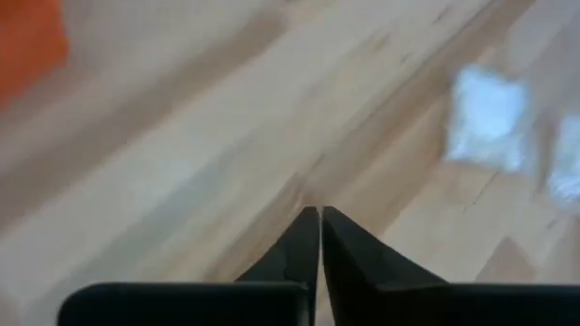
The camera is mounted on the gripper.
What's the camera depth reading for the point at (384,224)?
Options: 251 millimeters | 461 millimeters | 137 millimeters
251 millimeters
How far off is the point at (479,166) from whoever took this picture?
Options: 159 millimeters | 283 millimeters
283 millimeters
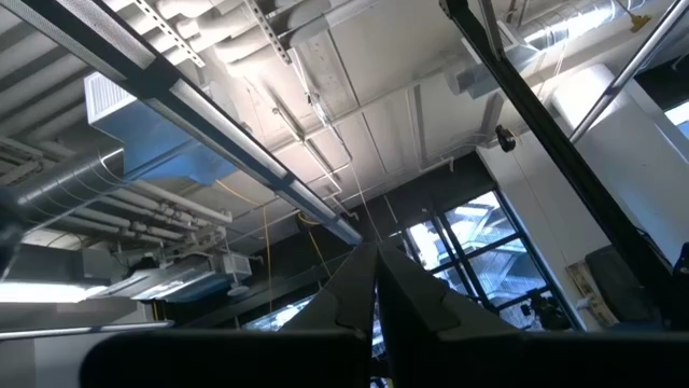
What's the camera depth reading for the point at (317,61)?
Options: 2741 millimeters | 4907 millimeters
2741 millimeters
How far off is the point at (417,73) from whoever took this picture?
Options: 9984 millimeters | 4674 millimeters | 6832 millimeters | 3198 millimeters
3198 millimeters
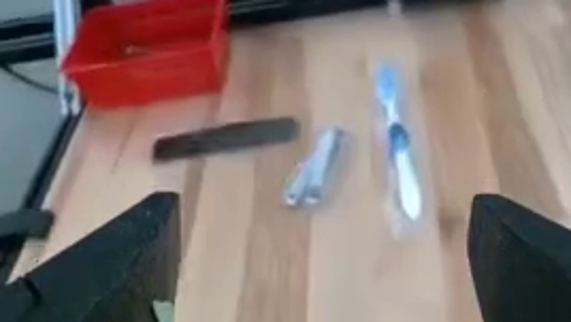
What's the camera depth reading for the point at (546,35)?
Options: 240 millimeters | 936 millimeters | 378 millimeters | 595 millimeters
595 millimeters
How far off is the point at (118,50) from whoever took this picture?
Options: 2877 millimeters | 5796 millimeters | 1428 millimeters | 708 millimeters
708 millimeters
